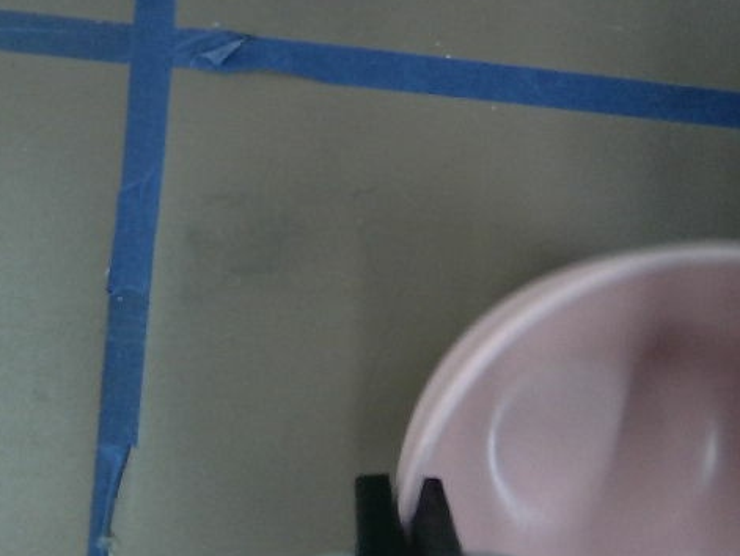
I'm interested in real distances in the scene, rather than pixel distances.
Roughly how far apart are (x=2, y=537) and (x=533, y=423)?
0.138m

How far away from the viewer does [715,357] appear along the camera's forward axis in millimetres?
185

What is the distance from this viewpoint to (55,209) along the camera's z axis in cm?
17.9

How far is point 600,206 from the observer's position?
0.200 metres

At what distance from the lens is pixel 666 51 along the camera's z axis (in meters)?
0.199

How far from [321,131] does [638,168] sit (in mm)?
87

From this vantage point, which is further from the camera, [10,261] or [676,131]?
[676,131]

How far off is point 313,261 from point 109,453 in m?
0.072

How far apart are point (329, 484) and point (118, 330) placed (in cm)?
6.8

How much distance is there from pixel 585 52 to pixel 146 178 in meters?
0.120

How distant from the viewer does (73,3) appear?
17.6 cm

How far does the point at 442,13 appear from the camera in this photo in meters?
0.190

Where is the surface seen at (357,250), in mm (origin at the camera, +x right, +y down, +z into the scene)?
(-3, -7, 191)

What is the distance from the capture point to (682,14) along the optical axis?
19.9 centimetres

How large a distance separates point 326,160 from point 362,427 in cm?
7.1

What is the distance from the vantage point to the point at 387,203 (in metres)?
0.191

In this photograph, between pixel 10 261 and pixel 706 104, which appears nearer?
pixel 10 261

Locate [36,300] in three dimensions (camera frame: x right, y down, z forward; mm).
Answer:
(-83, 6, 180)

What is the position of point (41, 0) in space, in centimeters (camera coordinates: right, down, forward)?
(-8.1, -6.8, 17.5)

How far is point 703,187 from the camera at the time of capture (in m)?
0.204
